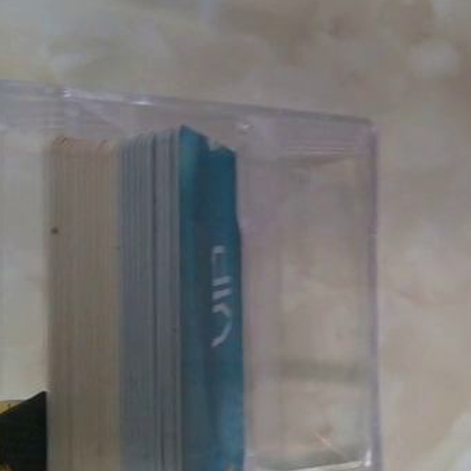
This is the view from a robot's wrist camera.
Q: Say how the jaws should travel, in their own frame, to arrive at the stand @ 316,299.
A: 0.2cm to the right, 2.5cm down, 7.6cm forward
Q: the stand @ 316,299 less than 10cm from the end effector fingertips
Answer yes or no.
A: yes
